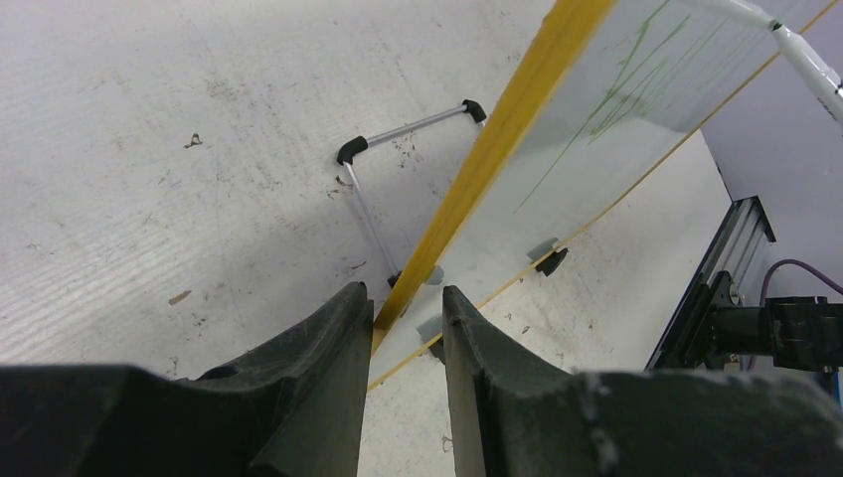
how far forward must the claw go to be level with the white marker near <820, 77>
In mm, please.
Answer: 99
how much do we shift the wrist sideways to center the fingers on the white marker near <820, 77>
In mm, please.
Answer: right 184
